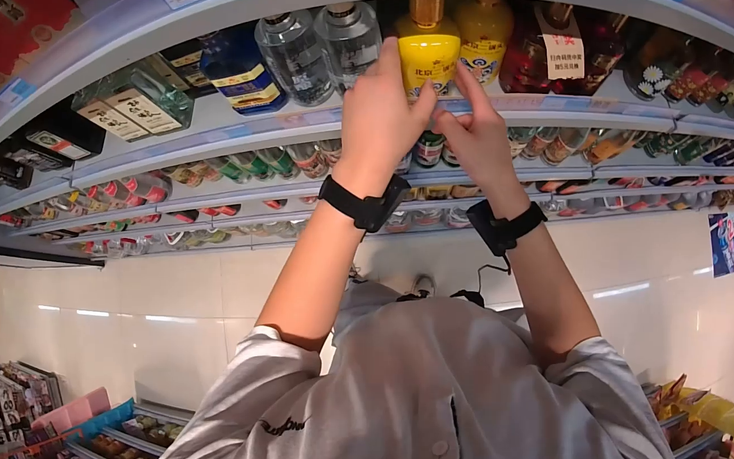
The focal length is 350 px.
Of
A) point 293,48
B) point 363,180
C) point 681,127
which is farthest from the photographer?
point 681,127

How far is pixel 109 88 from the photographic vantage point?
0.363m

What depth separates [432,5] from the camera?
29.8cm

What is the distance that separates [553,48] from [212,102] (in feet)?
1.675

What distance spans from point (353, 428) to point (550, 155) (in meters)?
0.767

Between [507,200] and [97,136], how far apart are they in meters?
0.718

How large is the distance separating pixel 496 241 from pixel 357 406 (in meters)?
0.249

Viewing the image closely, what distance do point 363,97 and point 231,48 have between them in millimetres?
187

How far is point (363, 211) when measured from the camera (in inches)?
13.51

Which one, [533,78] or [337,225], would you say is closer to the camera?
[337,225]

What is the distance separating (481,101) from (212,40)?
0.321m

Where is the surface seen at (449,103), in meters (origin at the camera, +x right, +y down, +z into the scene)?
(0.110, -0.169, 0.435)

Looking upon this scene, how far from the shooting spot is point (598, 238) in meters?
1.395

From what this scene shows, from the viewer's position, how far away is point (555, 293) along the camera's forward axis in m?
0.330

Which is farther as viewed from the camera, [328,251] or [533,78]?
[533,78]

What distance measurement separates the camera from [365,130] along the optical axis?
326mm

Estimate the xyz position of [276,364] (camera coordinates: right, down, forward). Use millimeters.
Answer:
(-88, 131, 311)

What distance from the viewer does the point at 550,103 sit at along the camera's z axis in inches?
16.57

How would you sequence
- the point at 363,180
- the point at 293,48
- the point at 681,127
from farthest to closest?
the point at 681,127
the point at 293,48
the point at 363,180

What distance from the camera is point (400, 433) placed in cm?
19.9

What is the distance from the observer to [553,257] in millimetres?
333

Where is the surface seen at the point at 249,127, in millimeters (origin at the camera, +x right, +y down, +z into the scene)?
(-171, -148, 466)

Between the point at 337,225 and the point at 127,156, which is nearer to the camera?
the point at 337,225
